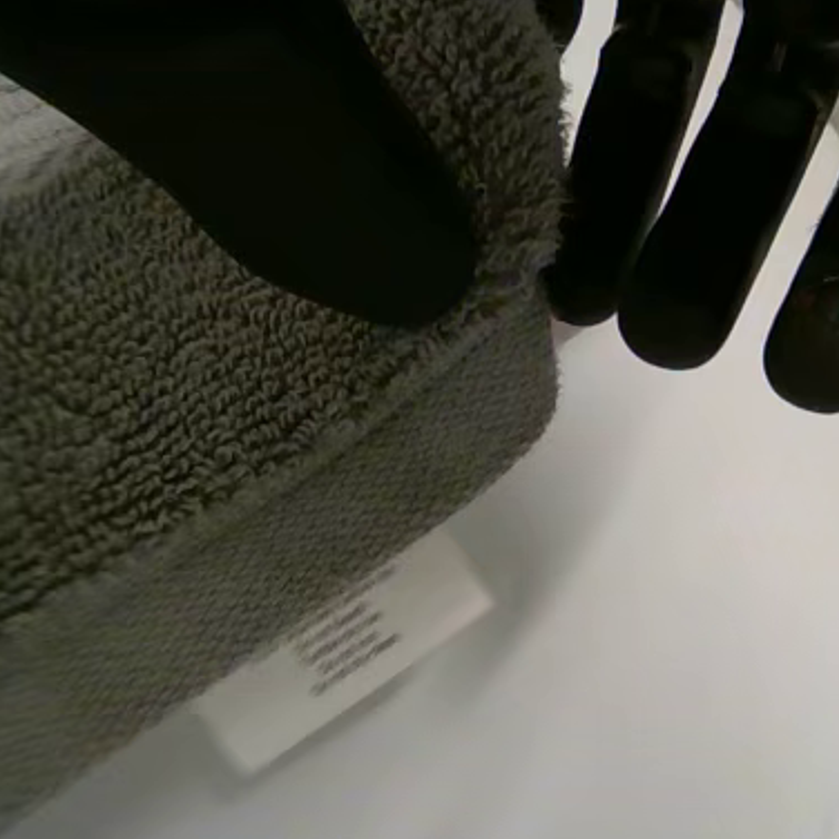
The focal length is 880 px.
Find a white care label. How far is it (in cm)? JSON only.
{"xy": [418, 599], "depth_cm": 19.6}
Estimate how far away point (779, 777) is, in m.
0.248
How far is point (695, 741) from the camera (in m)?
0.233
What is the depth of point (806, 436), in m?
0.347
